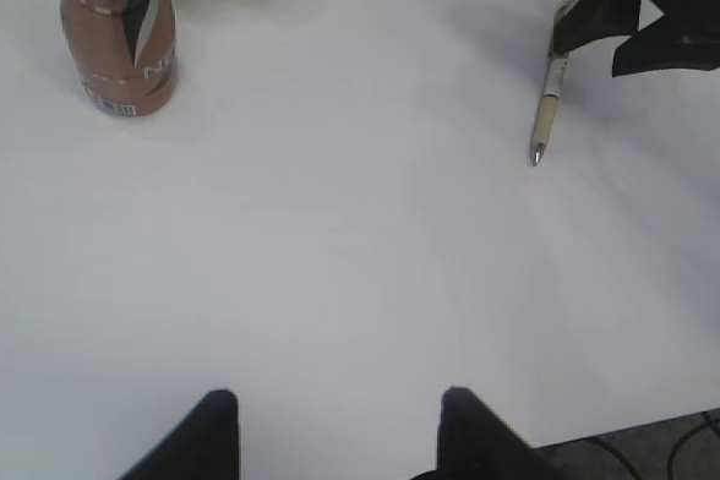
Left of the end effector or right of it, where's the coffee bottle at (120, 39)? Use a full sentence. Measured against the claw, the coffee bottle at (120, 39) lies left.
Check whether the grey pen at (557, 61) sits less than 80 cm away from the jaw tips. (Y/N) Y
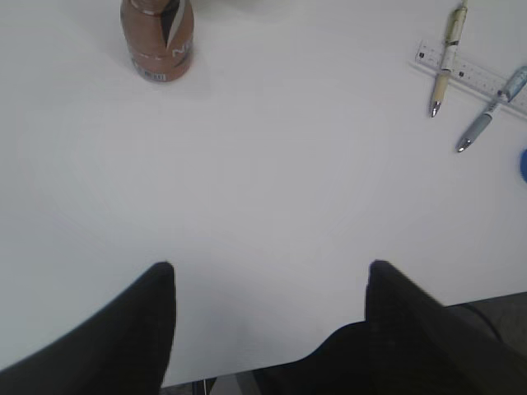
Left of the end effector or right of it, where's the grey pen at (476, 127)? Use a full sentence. Measured against the claw, the grey pen at (476, 127) lies right.
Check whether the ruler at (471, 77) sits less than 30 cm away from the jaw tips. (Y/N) N
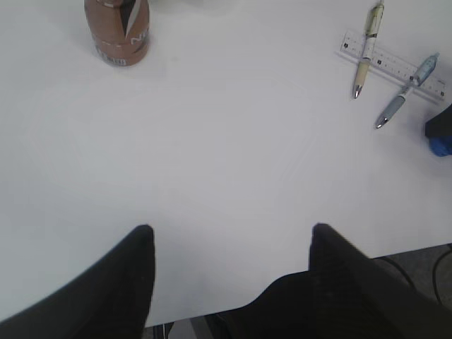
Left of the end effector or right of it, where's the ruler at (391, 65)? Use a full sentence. Measured against the claw, the ruler at (391, 65) lies right.
